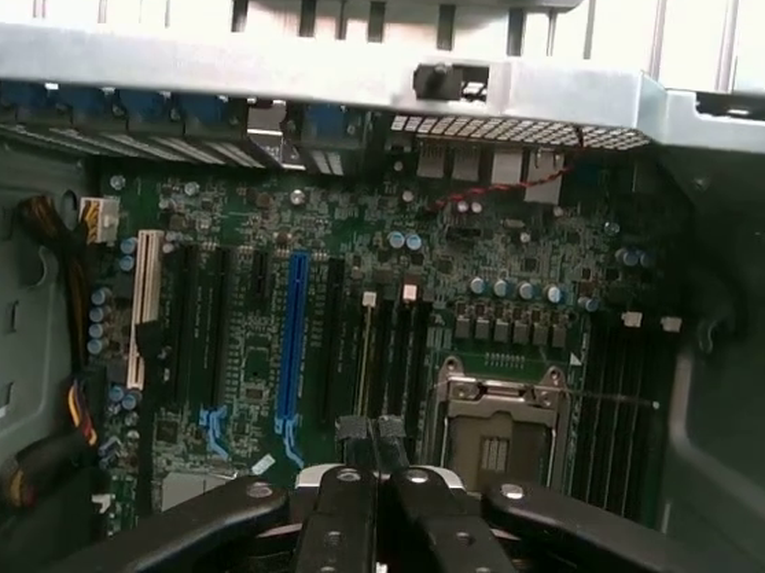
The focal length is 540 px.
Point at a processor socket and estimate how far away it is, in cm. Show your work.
Location: (492, 429)
Edge pixels: (428, 421), (567, 434)
Span in the image = sqrt((567 - 428)**2 + (434 - 421)**2) = 140 px
Physical span ~ 7.7 cm
Depth = focal length * physical span / span in the image = 540 * 7.7 / 140 = 29.7 cm
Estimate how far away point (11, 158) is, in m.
0.233
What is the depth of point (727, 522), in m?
0.246
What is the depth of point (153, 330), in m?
0.284
